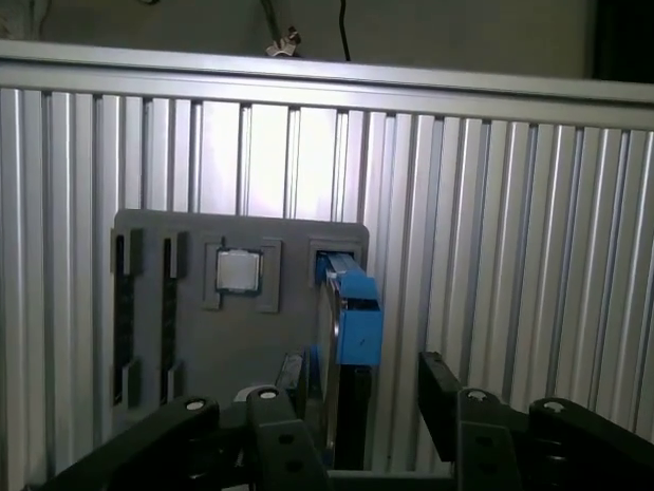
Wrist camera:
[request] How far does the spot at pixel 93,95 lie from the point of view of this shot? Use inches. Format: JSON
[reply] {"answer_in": 13.2}
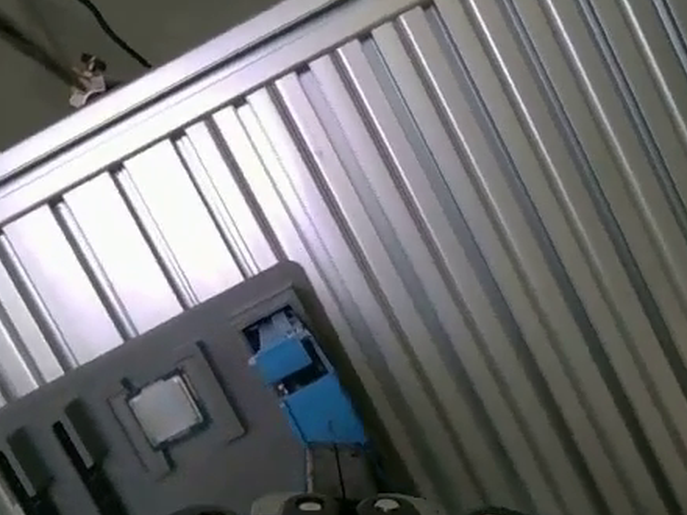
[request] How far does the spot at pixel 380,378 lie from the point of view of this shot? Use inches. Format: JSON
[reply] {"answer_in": 14.2}
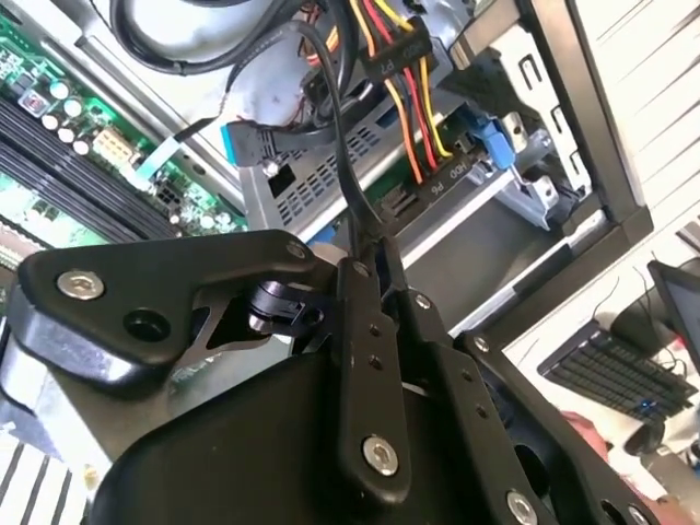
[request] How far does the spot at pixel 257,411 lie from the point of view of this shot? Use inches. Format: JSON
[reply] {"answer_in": 2.7}
